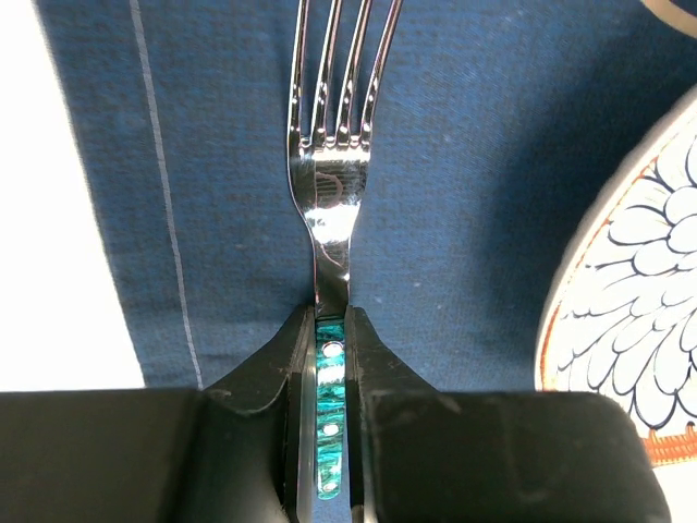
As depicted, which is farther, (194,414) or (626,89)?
(626,89)

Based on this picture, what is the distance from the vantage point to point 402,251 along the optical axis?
14.4 centimetres

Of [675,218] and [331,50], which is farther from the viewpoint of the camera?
[675,218]

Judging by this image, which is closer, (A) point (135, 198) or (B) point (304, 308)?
(A) point (135, 198)

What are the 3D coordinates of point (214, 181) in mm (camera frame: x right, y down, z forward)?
(-38, -24, 118)

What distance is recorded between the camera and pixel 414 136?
12.3cm

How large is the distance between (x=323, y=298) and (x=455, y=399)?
0.111 m

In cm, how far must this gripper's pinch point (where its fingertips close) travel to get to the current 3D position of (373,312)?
1.5

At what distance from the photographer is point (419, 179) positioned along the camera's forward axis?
13.1 cm

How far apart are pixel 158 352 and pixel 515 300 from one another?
0.441ft

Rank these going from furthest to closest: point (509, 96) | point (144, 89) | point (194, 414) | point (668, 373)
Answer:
point (668, 373) → point (509, 96) → point (144, 89) → point (194, 414)

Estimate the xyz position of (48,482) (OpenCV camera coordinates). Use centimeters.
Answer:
(-2.2, 1.5, 3.0)

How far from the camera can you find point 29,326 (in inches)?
5.18

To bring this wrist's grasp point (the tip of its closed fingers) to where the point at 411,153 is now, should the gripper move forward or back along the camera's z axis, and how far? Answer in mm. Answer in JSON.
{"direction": "back", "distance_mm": 24}

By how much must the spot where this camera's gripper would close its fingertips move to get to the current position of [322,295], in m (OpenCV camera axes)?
(-0.004, -0.007, -0.007)

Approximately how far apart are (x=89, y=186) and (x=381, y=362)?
3.50 inches

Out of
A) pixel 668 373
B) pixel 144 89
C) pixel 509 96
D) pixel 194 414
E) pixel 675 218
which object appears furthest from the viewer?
pixel 668 373

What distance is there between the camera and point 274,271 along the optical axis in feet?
0.452

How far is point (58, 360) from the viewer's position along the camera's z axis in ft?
0.461

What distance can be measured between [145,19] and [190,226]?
0.172 feet

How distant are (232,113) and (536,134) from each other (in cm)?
9.1

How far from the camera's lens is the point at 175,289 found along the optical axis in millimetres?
134

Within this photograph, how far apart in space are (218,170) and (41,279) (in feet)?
0.206

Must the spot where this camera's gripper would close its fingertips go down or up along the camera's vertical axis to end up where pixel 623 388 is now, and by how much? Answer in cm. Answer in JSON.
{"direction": "down", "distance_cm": 3.9}

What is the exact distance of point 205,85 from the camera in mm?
105

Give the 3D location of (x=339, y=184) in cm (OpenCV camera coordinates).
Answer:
(-0.3, -2.3, 12.0)

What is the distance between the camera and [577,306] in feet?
0.533
